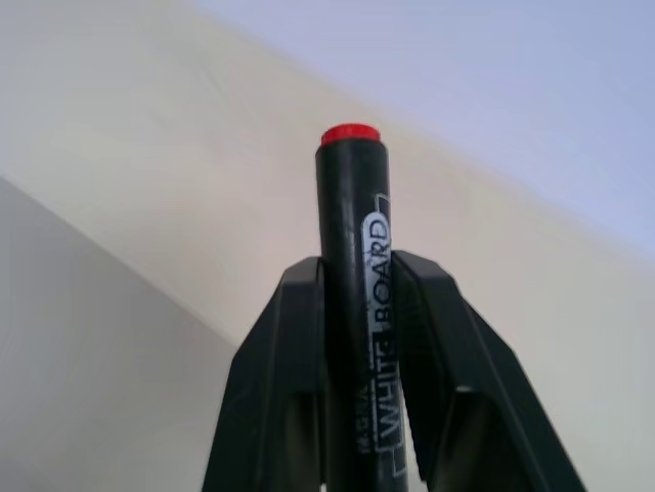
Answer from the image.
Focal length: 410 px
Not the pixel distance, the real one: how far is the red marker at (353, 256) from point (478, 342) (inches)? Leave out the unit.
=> 1.2
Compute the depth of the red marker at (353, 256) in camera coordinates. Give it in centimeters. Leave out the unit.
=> 8.5
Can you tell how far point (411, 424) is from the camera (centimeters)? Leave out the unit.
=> 7.8
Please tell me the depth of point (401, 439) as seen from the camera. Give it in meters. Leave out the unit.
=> 0.084
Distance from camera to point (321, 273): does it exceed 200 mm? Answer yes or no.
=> No.
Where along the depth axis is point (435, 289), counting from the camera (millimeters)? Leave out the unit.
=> 75
